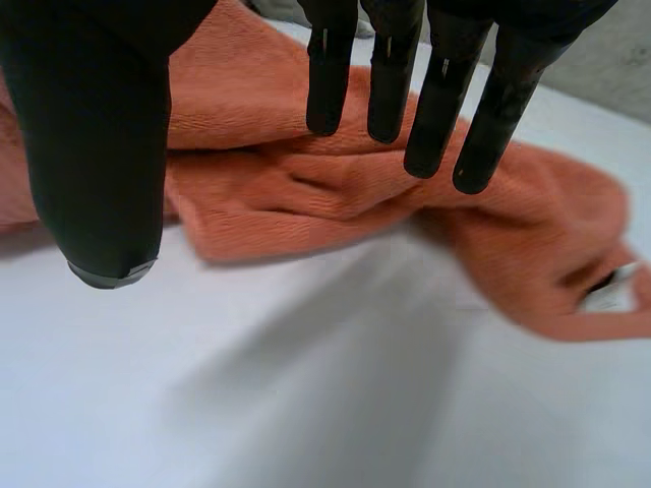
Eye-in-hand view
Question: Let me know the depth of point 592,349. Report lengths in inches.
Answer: 8.5

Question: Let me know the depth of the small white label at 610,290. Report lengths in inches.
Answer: 9.2

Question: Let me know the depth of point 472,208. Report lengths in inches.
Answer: 9.7

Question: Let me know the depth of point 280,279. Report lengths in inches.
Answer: 8.8

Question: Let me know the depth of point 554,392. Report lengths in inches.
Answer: 7.6

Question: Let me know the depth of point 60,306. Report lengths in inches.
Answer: 7.5

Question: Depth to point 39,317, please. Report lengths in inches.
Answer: 7.3

